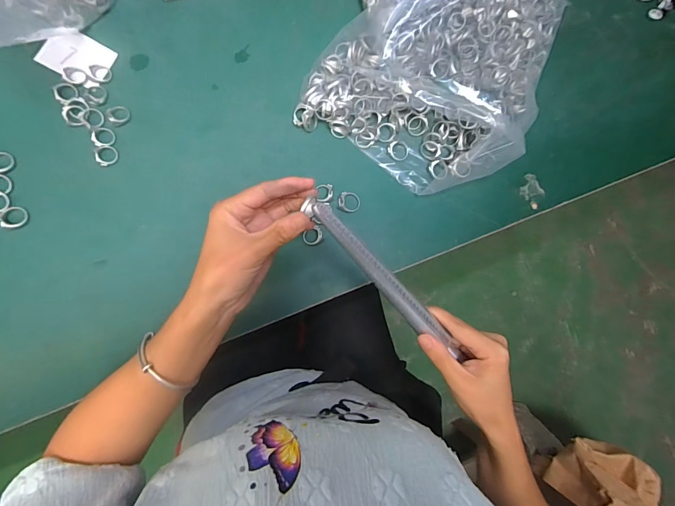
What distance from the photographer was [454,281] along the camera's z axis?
1.148 meters

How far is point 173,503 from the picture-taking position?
0.250 m

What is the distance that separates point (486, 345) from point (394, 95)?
318 mm

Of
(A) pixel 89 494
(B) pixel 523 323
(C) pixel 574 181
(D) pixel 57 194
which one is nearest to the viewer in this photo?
(A) pixel 89 494

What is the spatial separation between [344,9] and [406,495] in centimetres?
53.0

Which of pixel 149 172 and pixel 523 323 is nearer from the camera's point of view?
pixel 149 172

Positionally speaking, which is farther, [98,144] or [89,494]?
[98,144]

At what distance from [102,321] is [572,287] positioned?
4.717 ft

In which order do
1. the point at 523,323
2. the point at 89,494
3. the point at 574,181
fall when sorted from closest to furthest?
1. the point at 89,494
2. the point at 574,181
3. the point at 523,323

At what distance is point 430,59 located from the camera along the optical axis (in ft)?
1.563

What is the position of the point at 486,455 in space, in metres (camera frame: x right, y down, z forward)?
(0.149, 0.203, 0.369)

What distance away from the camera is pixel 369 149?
0.462 metres

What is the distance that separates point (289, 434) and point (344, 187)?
0.287 meters

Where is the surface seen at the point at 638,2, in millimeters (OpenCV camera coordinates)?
(447, -373, 548)

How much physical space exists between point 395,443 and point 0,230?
0.452m

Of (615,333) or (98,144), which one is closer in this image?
(98,144)

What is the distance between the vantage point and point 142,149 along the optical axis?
42.9 centimetres

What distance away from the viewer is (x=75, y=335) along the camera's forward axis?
405 mm

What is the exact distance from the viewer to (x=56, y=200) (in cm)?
41.0

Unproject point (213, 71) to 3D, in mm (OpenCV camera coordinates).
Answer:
(-153, -223, 453)

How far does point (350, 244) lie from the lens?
29.5 cm

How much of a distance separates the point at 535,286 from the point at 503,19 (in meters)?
1.019

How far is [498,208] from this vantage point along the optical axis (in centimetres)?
47.7
